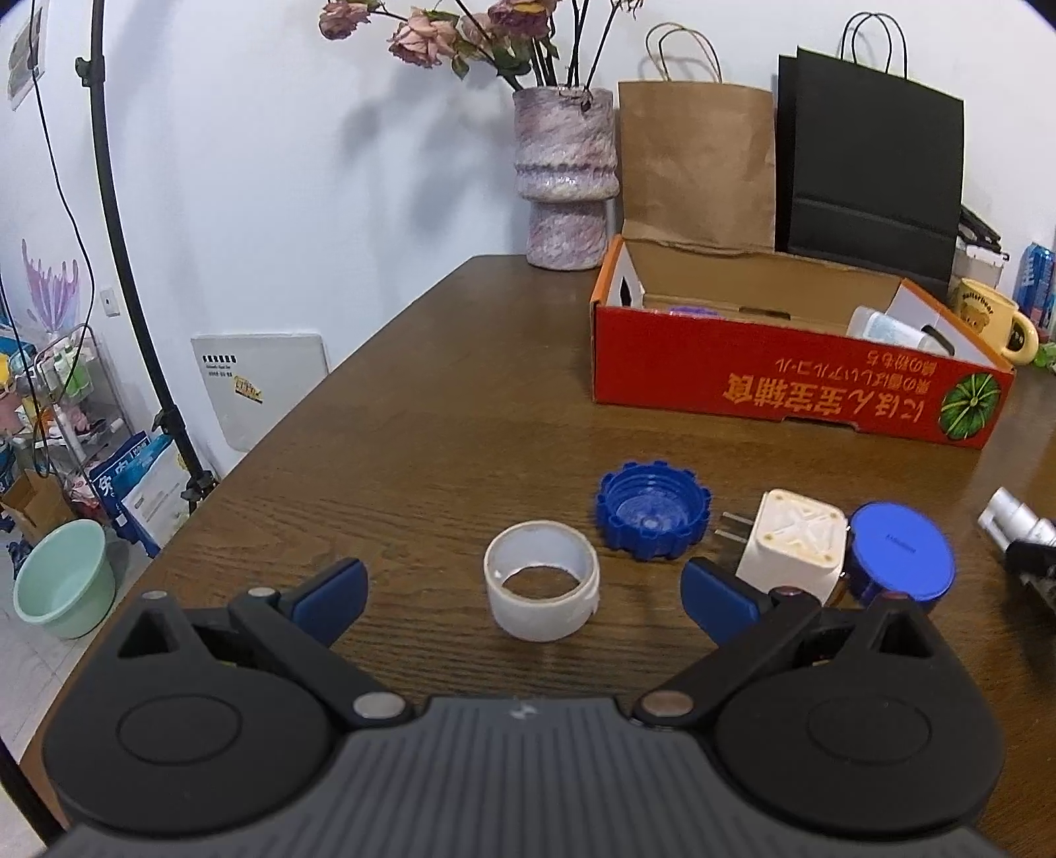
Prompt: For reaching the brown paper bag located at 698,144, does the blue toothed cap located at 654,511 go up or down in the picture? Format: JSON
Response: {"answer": "up"}

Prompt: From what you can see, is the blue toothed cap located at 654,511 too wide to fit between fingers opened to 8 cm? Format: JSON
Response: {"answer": false}

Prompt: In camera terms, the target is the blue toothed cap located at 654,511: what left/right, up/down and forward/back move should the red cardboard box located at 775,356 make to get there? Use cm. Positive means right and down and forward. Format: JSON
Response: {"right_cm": -9.4, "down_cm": 8.7, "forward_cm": -4.6}

